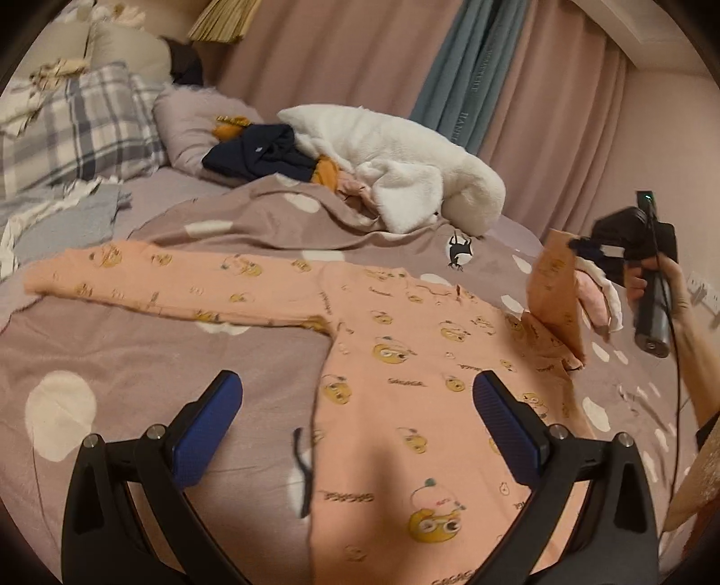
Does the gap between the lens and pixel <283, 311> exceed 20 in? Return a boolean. false
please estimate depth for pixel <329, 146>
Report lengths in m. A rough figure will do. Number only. 0.54
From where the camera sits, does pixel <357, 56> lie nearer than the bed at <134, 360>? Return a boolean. false
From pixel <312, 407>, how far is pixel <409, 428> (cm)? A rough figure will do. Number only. 7
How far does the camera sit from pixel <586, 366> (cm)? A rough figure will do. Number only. 38
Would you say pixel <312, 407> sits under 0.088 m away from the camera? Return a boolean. false
